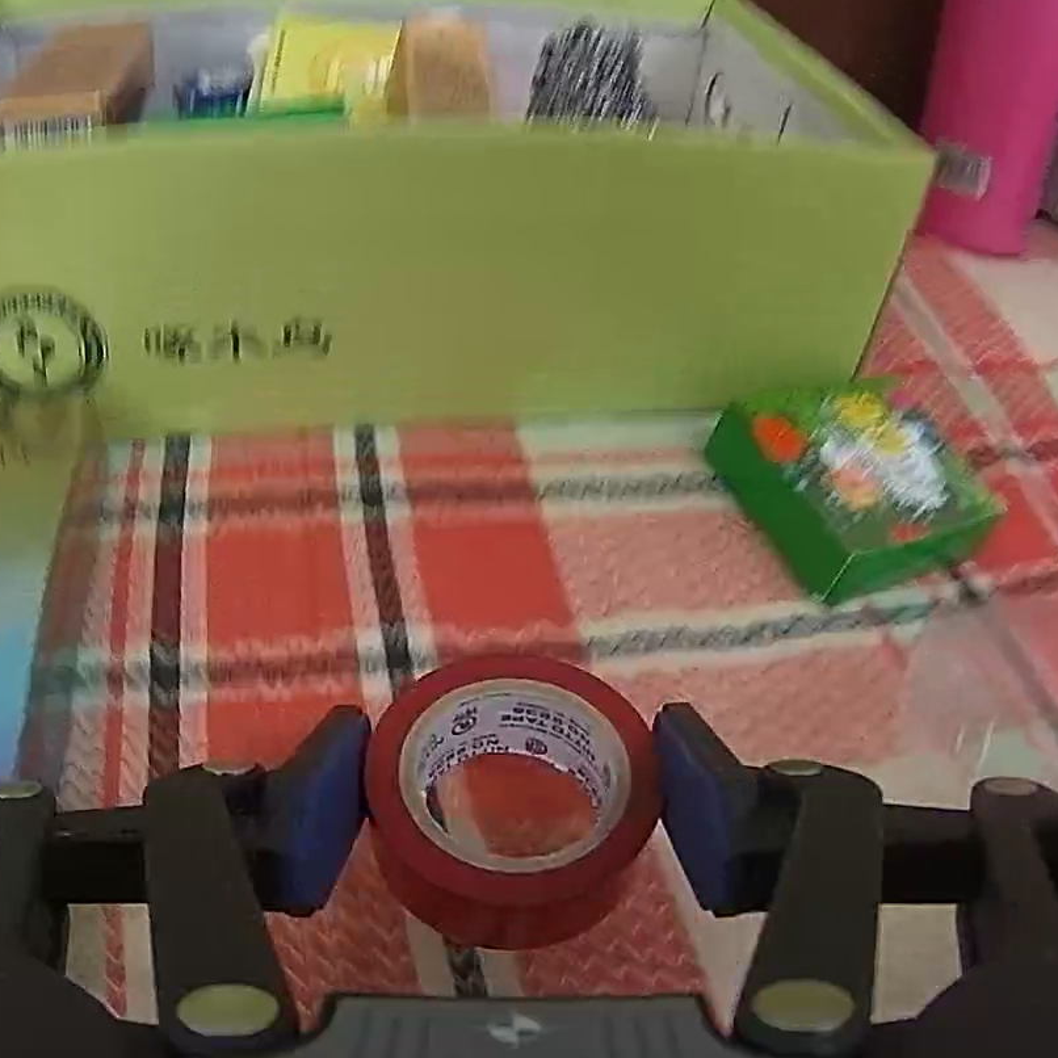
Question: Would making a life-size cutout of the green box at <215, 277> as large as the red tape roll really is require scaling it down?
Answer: yes

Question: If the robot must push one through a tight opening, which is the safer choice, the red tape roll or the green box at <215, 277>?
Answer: the red tape roll

